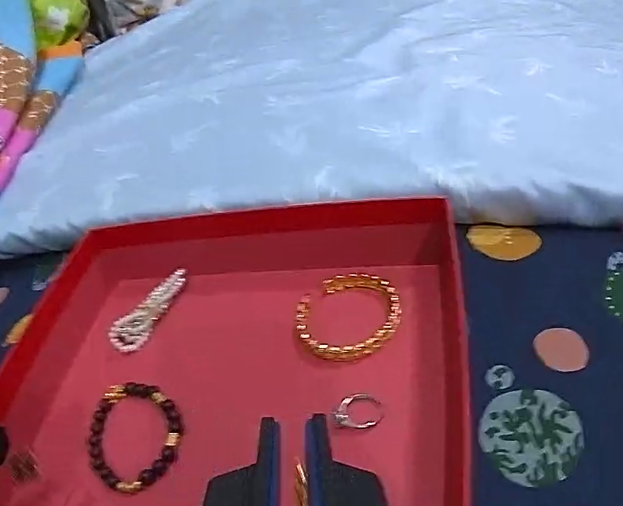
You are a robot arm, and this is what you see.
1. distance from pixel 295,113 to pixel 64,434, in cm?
About 30.9 centimetres apart.
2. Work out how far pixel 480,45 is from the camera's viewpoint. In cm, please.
The depth is 48.7 centimetres.
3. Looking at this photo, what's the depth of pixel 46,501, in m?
0.210 metres from the camera.
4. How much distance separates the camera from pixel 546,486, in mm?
Close to 176 millimetres.
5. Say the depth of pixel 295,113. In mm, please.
That's 410 millimetres.
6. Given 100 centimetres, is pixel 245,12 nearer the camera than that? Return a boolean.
true
